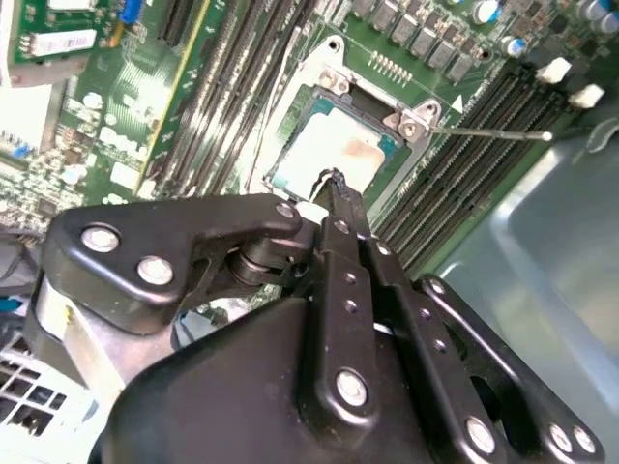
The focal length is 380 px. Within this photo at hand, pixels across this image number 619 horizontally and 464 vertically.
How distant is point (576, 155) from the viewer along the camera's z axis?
0.18 metres

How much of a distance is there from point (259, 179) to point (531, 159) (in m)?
0.14

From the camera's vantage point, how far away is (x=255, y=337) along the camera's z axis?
0.07 metres

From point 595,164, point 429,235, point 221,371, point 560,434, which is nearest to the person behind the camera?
point 221,371

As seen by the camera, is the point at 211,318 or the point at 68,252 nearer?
the point at 68,252

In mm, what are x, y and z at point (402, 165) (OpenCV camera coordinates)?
(50, -33, 202)

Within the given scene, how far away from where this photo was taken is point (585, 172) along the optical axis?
0.17m

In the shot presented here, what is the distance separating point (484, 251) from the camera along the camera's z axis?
0.678 feet

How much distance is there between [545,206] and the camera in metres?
0.18

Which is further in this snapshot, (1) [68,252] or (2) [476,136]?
(2) [476,136]

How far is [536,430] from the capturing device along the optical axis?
0.276ft

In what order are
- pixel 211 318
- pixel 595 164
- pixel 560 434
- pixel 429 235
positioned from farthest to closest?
1. pixel 211 318
2. pixel 429 235
3. pixel 595 164
4. pixel 560 434

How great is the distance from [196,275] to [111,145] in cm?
14.4

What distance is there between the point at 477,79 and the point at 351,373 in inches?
6.50

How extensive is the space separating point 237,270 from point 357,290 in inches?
1.52

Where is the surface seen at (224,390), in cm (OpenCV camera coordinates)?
(-1.3, 2.6, 6.1)

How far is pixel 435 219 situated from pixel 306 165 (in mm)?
80

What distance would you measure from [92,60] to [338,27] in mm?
120

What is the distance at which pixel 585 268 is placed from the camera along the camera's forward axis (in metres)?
0.15

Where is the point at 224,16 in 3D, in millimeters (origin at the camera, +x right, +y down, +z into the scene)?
(-37, -94, 169)

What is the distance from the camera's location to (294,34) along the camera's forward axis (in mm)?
174

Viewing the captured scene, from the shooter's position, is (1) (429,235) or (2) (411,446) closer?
(2) (411,446)

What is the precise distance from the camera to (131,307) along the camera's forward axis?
67 millimetres
